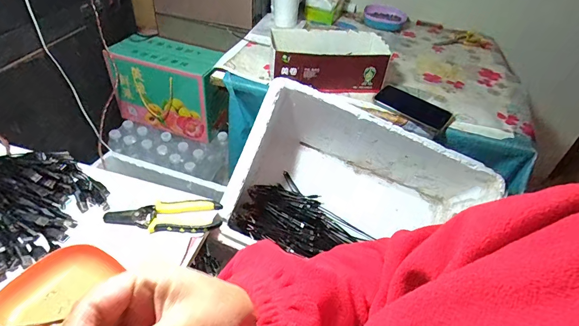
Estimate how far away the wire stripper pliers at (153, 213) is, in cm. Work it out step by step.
Edge pixels: (102, 217), (220, 217)
Real size across the view ~ 17.8 cm
Size in the image = 220 - 102 = 118 px
Focal length ~ 360 px
Depth = focal length * real size / size in the image = 360 * 17.8 / 118 = 54.3 cm
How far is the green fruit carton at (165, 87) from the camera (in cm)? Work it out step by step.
Edge pixels: (102, 54), (222, 54)
Real size across the view ~ 37.6 cm
Size in the image = 222 - 102 = 120 px
Depth = focal length * real size / size in the image = 360 * 37.6 / 120 = 112.8 cm
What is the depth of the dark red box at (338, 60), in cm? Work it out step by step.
Edge pixels: (273, 58), (389, 62)
Real size across the view ~ 27.2 cm
Size in the image = sqrt((389 - 273)**2 + (62 - 58)**2) = 116 px
Depth = focal length * real size / size in the image = 360 * 27.2 / 116 = 84.4 cm
